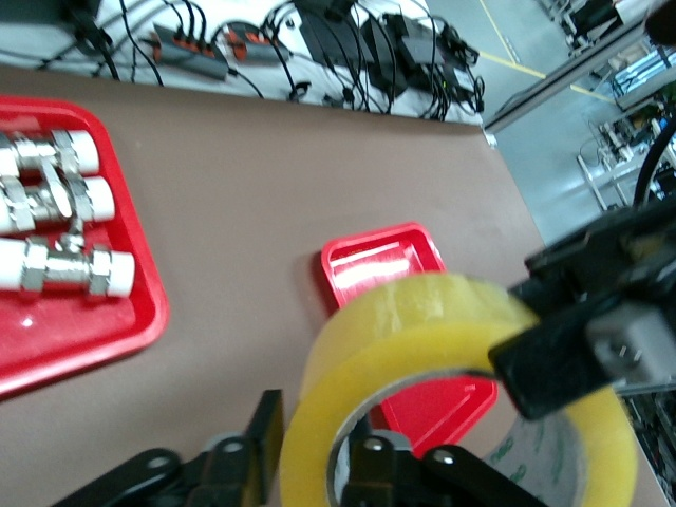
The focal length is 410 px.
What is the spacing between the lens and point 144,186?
1.534 feet

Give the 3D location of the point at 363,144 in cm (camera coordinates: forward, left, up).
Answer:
(77.5, -4.3, 21.6)

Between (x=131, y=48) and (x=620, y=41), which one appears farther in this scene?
(x=620, y=41)

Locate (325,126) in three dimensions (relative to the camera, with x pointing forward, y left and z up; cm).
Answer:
(72.2, 2.7, 23.3)

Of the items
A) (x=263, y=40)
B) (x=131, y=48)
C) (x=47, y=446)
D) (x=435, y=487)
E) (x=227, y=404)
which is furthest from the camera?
(x=263, y=40)

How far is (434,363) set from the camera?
114mm

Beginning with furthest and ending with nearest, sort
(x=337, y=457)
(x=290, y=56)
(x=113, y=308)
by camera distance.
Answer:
1. (x=290, y=56)
2. (x=113, y=308)
3. (x=337, y=457)

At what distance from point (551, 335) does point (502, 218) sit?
1.004m

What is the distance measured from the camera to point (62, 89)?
45.0cm

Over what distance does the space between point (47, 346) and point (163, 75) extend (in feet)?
1.213

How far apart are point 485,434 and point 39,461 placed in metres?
0.621

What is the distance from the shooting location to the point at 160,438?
0.386 metres

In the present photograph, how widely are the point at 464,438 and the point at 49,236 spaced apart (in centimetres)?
62.3

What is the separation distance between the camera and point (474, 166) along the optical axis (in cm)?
104.7

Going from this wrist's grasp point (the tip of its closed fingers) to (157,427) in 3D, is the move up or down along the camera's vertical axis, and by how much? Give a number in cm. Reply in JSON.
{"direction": "down", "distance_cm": 10.0}

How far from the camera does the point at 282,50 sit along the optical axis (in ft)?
2.309

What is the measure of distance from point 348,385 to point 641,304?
82 millimetres

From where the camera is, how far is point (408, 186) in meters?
0.819

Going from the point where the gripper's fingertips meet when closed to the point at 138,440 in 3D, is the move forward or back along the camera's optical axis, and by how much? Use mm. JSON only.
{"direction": "forward", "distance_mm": 210}

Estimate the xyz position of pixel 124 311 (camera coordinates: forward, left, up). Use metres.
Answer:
(0.405, 0.216, -0.053)

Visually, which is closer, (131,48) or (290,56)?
(131,48)

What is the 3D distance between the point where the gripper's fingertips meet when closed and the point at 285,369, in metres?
0.346

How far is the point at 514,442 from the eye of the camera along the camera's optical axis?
16.7cm

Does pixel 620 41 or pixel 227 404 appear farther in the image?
pixel 620 41

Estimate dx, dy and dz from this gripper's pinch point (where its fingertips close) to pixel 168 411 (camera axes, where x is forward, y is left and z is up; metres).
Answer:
(0.235, 0.159, -0.088)

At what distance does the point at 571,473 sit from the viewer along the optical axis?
13.3 centimetres

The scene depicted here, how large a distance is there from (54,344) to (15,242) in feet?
0.310
